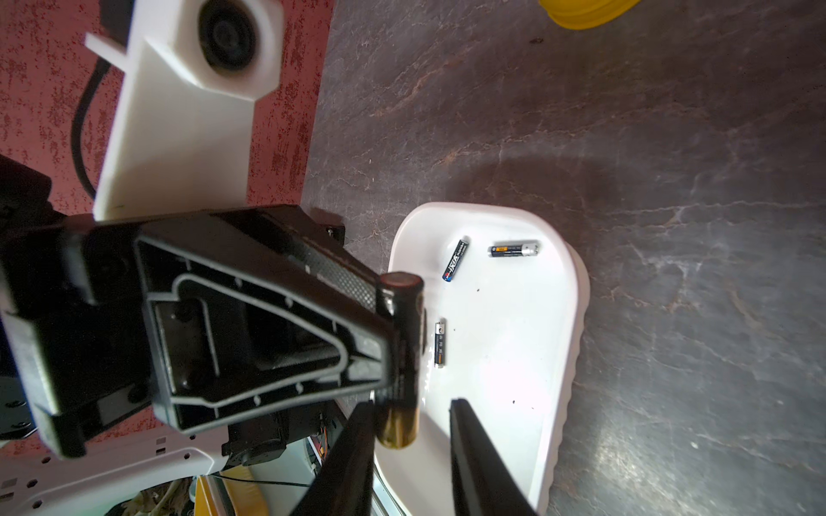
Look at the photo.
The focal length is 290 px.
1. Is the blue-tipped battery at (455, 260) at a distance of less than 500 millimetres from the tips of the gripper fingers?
Yep.
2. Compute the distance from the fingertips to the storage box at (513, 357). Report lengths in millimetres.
179
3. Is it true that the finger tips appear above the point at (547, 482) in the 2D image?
Yep.
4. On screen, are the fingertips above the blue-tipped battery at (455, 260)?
Nope.
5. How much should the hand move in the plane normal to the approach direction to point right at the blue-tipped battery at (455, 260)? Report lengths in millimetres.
right: 46 / down: 47
